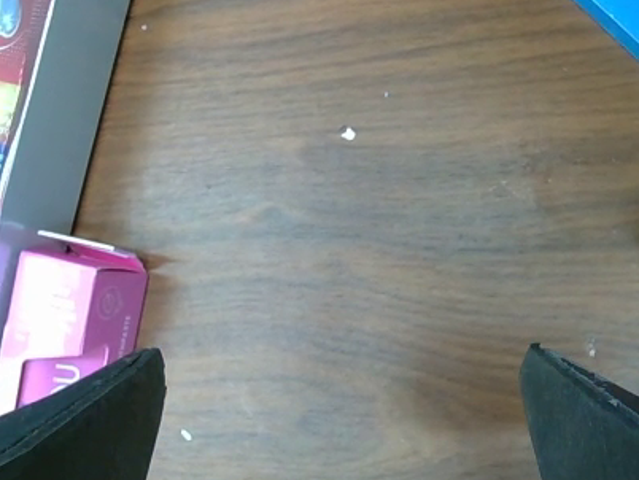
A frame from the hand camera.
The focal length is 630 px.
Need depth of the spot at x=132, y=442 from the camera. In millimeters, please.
128 mm
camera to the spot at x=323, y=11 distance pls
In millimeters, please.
255 mm
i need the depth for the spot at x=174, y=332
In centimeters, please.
26.4 cm
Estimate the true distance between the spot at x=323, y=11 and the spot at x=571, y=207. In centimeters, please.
12.3 cm
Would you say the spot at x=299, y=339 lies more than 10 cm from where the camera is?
yep
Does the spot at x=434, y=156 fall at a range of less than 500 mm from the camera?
yep
